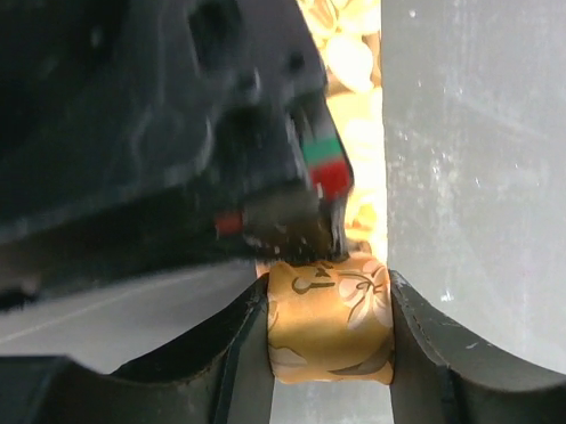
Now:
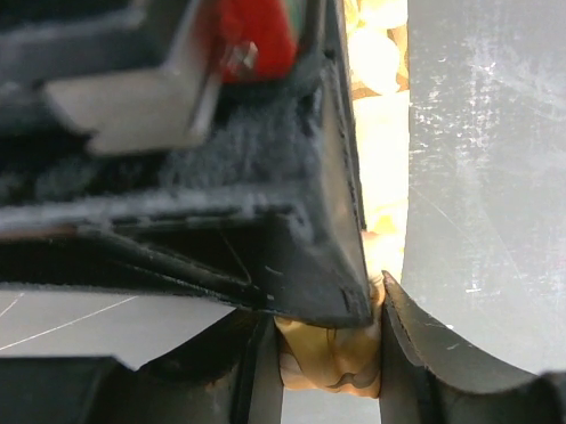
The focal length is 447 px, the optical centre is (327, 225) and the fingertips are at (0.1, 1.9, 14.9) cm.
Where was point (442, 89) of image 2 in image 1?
[418, 109]
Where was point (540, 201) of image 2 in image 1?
[505, 214]
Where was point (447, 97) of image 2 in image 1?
[423, 117]
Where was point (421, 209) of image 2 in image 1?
[399, 217]
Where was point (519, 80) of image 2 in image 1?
[484, 105]
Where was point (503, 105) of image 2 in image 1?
[471, 126]
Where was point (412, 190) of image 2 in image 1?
[391, 200]
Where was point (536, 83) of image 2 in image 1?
[499, 109]
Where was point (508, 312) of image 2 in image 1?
[480, 321]
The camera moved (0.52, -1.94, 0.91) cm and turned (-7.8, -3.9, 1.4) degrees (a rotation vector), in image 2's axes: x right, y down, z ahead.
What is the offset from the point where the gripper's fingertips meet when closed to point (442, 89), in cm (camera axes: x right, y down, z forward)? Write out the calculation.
Match in image 1: (418, 109)
Lens distortion: small
Without the rotation = (418, 109) rotated by (7.8, 3.9, -1.4) degrees = (452, 36)
Shift in y = 36 - 89 = -53 px
Pixels from centre = 36 - 225 = -189 px
Depth = (focal length × move down - pixels from centre × move ahead) / shift = (447 × (-1.94) - (-189) × 0.91) / (-53) = (-867.18 - (-171.99)) / (-53) = -695.19 / (-53) = 13.1 cm
Right of the camera = (x - centre x) × depth / focal length = (442 - 327) × 13.1 / 447 = 3.4 cm
Down from the camera = (y - centre y) × depth / focal length = (89 - 225) × 13.1 / 447 = -4.0 cm
Offset = (right, down, depth) - fingertips = (3.4, -4.0, 13.1) - (0.1, 1.9, 14.9) = (3.3, -5.9, -1.8) cm
Is that point where the fingertips would close? no
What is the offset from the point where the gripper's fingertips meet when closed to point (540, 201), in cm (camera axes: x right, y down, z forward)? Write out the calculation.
Match in image 1: (505, 214)
Lens distortion: small
Without the rotation = (505, 214) rotated by (7.8, 3.9, -1.4) degrees = (543, 146)
Shift in y = 146 - 201 = -55 px
Pixels from centre = 146 - 225 = -79 px
Depth = (focal length × move down - pixels from centre × move ahead) / shift = (447 × (-1.94) - (-79) × 0.91) / (-55) = (-867.18 - (-71.89)) / (-55) = -795.29 / (-55) = 14.5 cm
Right of the camera = (x - centre x) × depth / focal length = (540 - 327) × 14.5 / 447 = 6.9 cm
Down from the camera = (y - centre y) × depth / focal length = (201 - 225) × 14.5 / 447 = -0.8 cm
Offset = (right, down, depth) - fingertips = (6.9, -0.8, 14.5) - (0.1, 1.9, 14.9) = (6.8, -2.7, -0.4) cm
Is that point where the fingertips would close? no
